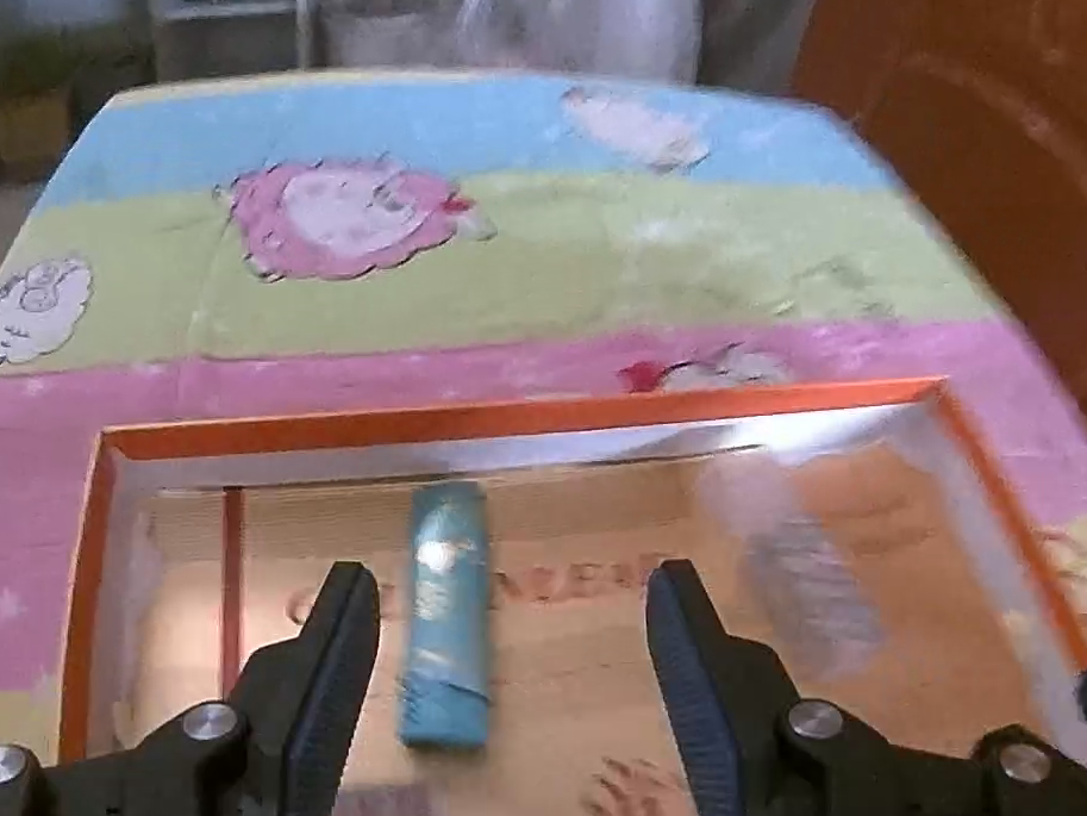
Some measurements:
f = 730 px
For the blue tube at (x=449, y=620), the width is 21 mm.
The range from the camera to the blue tube at (x=449, y=620) is 186 mm.
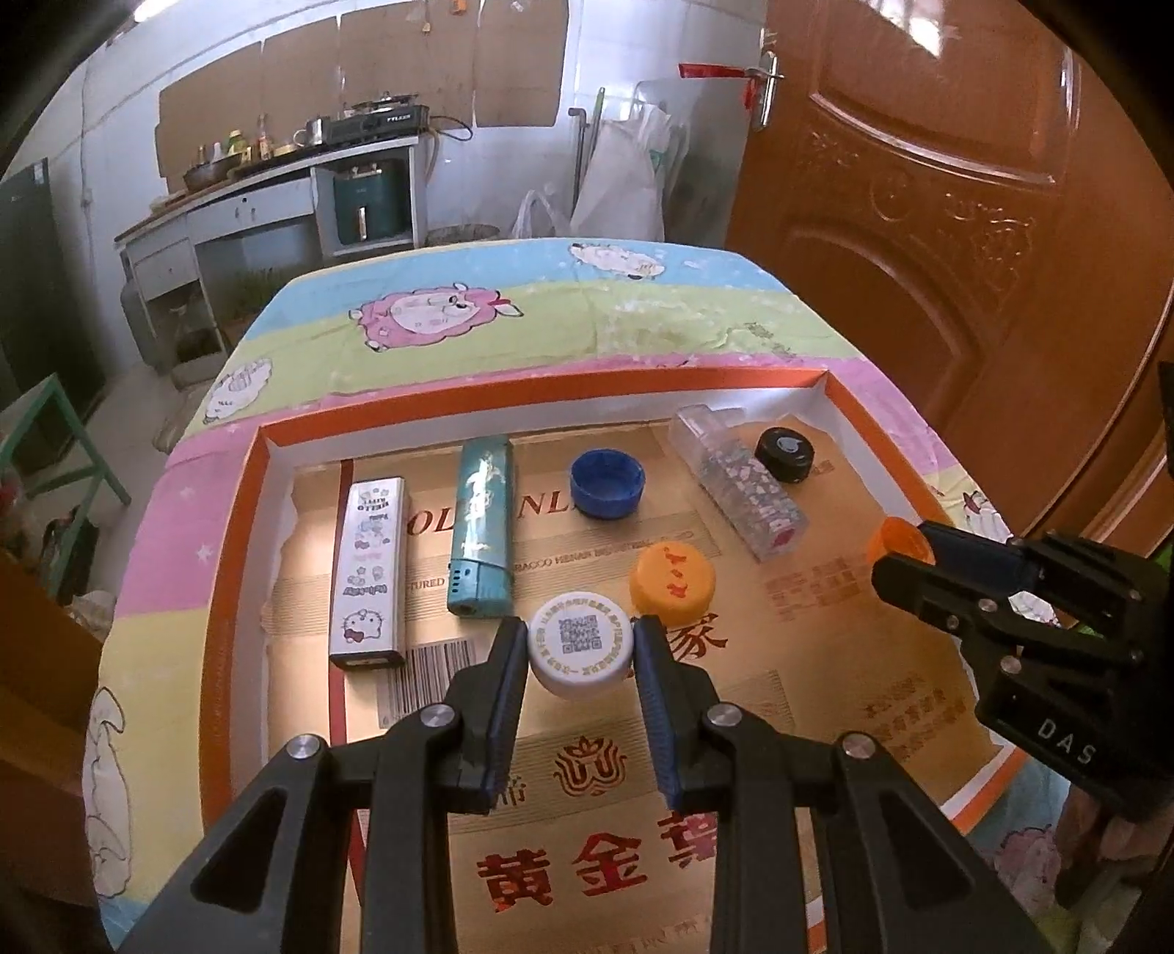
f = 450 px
For the teal lighter at (x=481, y=529), the width is 22 mm.
The range from the camera to the black cap at (x=787, y=453) is 199 mm.
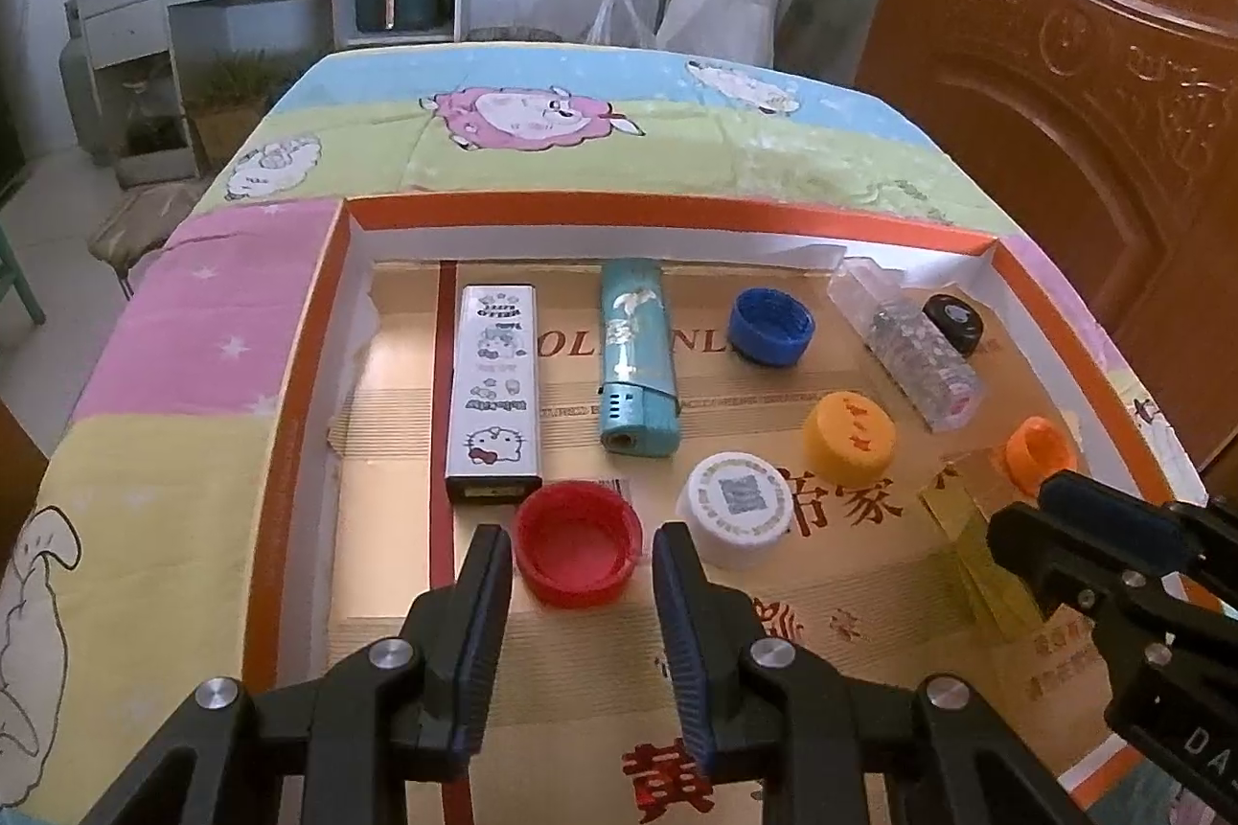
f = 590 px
The range from the camera to the yellow cap at (x=850, y=430) is 163 mm.
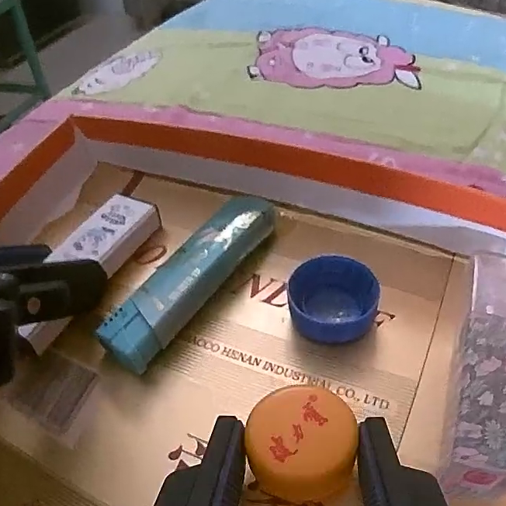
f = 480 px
The range from the camera to the orange bottle cap at (x=302, y=443) is 115 mm.
